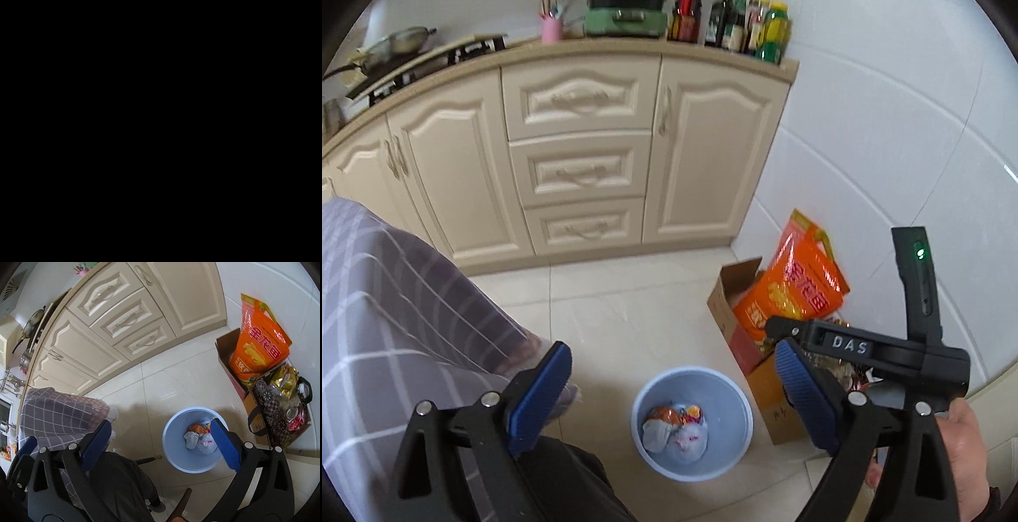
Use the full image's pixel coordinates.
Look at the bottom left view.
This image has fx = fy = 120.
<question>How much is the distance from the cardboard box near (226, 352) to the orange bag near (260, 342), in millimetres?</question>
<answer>about 297 mm</answer>
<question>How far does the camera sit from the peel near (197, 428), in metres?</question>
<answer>about 0.585 m</answer>
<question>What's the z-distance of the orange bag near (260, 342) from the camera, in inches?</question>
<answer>about 13.9 in</answer>
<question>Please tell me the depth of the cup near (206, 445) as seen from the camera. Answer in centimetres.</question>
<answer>about 53.3 cm</answer>
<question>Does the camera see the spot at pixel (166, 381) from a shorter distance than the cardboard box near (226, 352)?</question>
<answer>no</answer>
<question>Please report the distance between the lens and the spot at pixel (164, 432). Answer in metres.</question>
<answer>about 0.443 m</answer>
